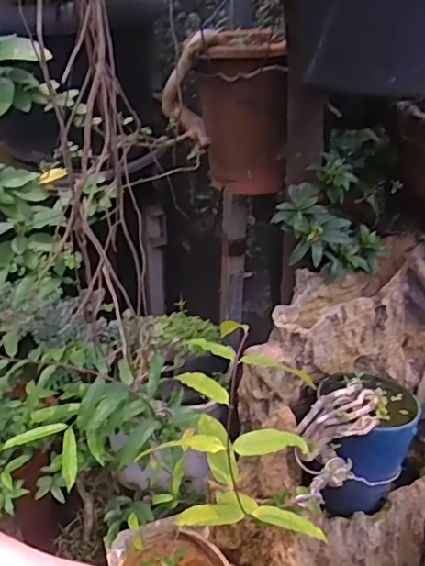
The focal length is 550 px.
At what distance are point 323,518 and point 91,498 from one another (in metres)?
0.41

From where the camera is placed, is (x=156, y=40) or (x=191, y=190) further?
(x=191, y=190)

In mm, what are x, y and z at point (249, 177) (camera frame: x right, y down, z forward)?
(51, -140, 764)

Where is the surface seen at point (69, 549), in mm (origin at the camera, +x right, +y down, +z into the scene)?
(-227, 422, 824)

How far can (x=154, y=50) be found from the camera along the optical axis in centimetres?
124.8

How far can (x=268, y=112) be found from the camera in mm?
690

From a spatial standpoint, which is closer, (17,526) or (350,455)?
(350,455)

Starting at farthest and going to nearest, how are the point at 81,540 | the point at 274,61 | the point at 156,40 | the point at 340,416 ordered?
the point at 156,40 > the point at 81,540 > the point at 274,61 > the point at 340,416

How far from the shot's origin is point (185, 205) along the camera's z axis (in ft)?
5.29

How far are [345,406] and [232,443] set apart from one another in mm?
271

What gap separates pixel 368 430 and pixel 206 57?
46.8 centimetres

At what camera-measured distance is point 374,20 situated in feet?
1.36

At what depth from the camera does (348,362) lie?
677mm

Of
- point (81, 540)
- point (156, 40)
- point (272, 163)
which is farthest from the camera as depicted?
point (156, 40)

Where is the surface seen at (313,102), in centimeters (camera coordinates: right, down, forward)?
(11.2, -19.7, 63.1)

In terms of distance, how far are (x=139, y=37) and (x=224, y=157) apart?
2.032 ft

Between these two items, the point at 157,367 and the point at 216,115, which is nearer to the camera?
the point at 157,367

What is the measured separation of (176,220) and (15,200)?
1.10m

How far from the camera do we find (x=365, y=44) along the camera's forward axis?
0.43m

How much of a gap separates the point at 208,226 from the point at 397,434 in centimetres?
108.8

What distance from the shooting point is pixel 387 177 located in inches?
31.17

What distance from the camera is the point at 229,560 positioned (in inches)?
28.12

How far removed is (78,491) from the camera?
0.85m
